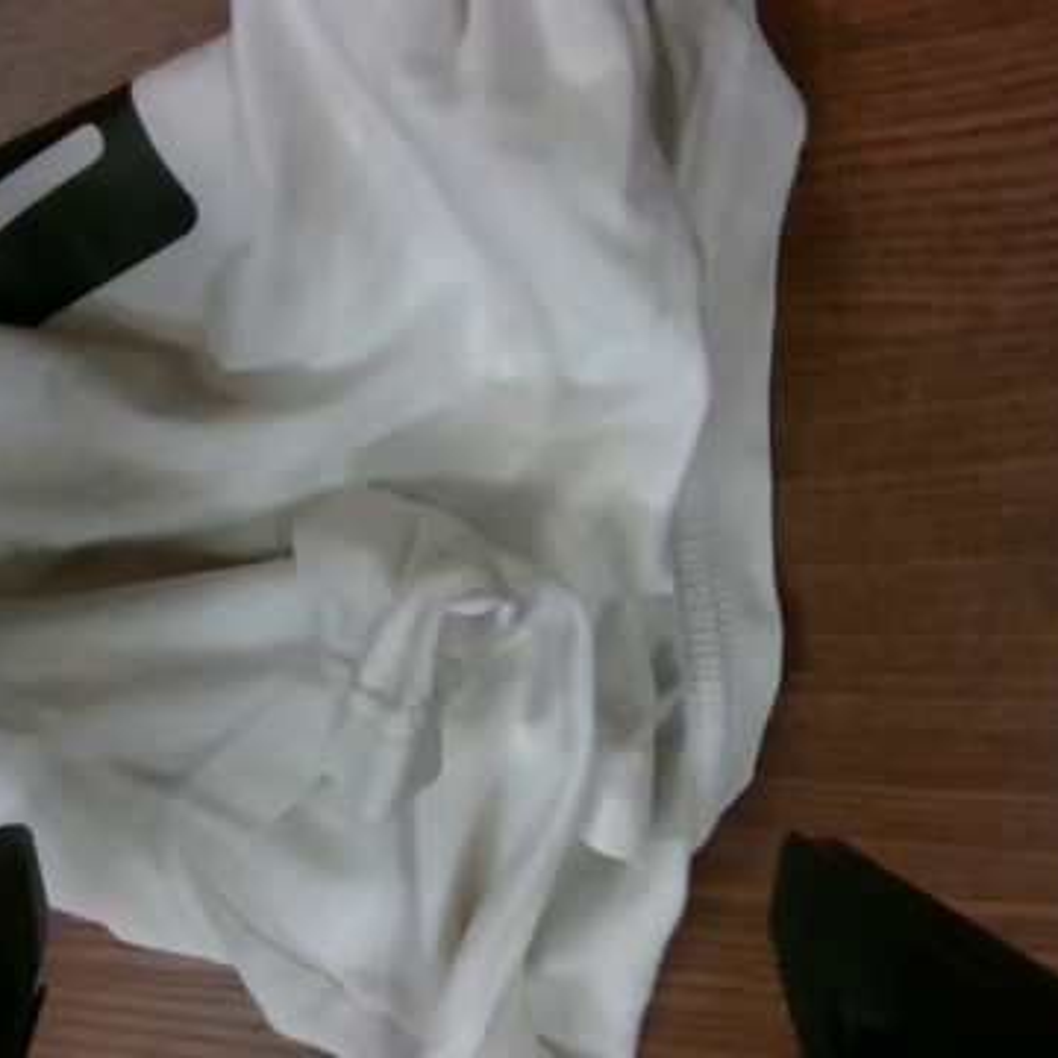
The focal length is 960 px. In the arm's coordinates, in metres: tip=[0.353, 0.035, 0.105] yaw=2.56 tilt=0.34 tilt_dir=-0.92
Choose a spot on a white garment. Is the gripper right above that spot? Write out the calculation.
White garment: pixel (368, 750)
Spot straight below the gripper: (595, 554)
Offset right in the picture ≈ -0.043 m
Offset up in the picture ≈ -0.044 m
Picture right, in the arm's axes = (cos(yaw), sin(yaw)) = (cos(2.56), sin(2.56)) = (-0.836, 0.549)
Picture up, in the arm's axes = (-sin(yaw), cos(yaw)) = (-0.549, -0.836)
Move = offset right × picture right + offset up × picture up = -0.043 × (-0.836, 0.549) + (-0.044) × (-0.549, -0.836) = (0.060, 0.013) m
Target = tip + move = (0.353, 0.035) + (0.060, 0.013) = (0.413, 0.048) m
Length of the move = √(0.060² + 0.013²) = 0.061 m
Lined up (within 0.02 m)? 0.061 ≥ 0.02, so no
